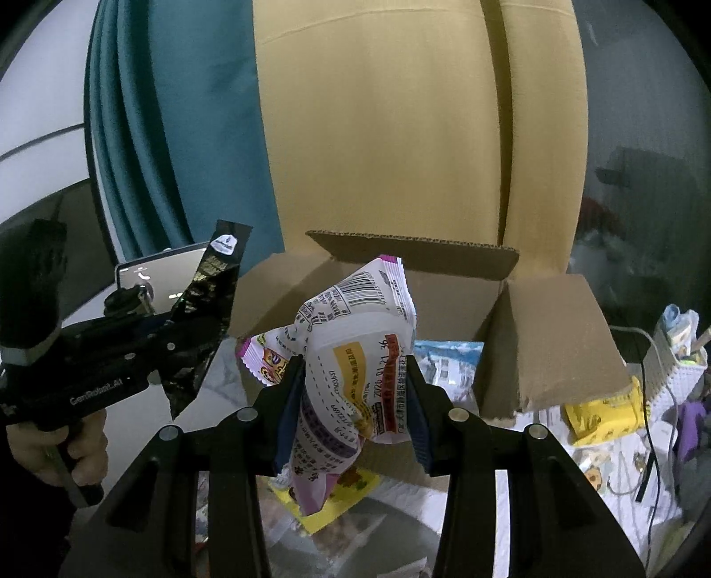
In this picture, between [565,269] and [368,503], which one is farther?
[565,269]

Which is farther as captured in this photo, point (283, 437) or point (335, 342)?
point (335, 342)

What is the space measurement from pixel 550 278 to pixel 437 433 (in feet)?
1.073

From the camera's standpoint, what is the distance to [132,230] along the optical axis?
43.5 cm

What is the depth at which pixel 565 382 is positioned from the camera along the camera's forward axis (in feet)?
0.543

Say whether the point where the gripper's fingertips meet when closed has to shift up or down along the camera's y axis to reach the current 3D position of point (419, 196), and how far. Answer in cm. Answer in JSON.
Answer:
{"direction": "up", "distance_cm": 15.8}

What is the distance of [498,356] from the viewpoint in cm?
27.7

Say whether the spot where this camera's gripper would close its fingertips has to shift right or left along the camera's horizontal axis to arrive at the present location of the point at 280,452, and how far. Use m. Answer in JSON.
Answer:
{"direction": "left", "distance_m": 0.021}

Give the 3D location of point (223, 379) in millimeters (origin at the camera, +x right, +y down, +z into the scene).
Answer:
(-198, 137, 377)

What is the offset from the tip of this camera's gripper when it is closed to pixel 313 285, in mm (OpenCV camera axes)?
(-56, -45, 267)

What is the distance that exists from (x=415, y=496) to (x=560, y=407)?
0.216m

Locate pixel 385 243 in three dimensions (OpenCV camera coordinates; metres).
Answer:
(0.040, -0.056, 0.318)

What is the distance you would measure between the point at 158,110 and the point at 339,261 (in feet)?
1.596

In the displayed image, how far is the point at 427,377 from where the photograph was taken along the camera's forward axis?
290mm

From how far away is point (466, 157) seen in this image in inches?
11.03

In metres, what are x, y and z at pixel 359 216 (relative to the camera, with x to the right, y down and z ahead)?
(0.011, -0.105, 0.377)

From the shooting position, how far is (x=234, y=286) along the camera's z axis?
16.5 cm

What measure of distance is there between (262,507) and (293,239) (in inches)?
15.15

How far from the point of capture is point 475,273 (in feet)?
1.123

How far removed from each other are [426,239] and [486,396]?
18.8cm

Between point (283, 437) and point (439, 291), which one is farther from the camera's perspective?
point (439, 291)

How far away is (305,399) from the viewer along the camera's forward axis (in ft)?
0.328

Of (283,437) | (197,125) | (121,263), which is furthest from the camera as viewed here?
(121,263)

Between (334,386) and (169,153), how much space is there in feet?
1.693

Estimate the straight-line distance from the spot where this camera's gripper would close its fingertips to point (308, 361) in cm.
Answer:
3.3

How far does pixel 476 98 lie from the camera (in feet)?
0.767

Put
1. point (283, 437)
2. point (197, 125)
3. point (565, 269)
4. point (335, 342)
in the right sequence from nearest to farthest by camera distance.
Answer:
1. point (283, 437)
2. point (335, 342)
3. point (565, 269)
4. point (197, 125)
